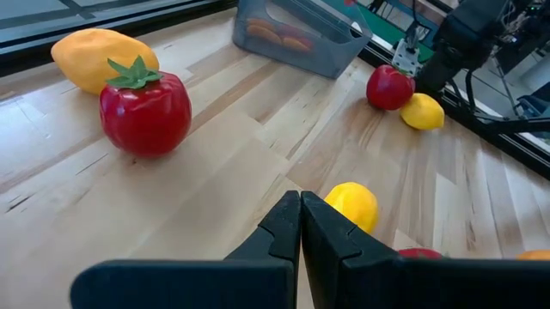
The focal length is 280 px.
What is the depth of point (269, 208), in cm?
24.5
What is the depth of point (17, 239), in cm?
16.4
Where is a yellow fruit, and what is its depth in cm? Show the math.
Position in the image: (81, 52)
Edges: (63, 72), (138, 41)
Apparent size = √((138 − 63)² + (72 − 41)²) = 81 px
True size ≈ 6.3 cm
Distance from the camera = focal length × true size ÷ apparent size = 280 × 6.3 ÷ 81 = 21.8 cm
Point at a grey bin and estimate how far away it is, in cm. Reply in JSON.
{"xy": [315, 22], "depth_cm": 53.2}
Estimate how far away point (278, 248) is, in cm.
6.2
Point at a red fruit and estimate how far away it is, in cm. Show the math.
Position in the image: (390, 86)
Edges: (369, 78), (407, 100)
Apparent size = √((407 − 369)² + (100 − 78)²) = 44 px
True size ≈ 6.4 cm
Distance from the camera = focal length × true size ÷ apparent size = 280 × 6.4 ÷ 44 = 40.7 cm
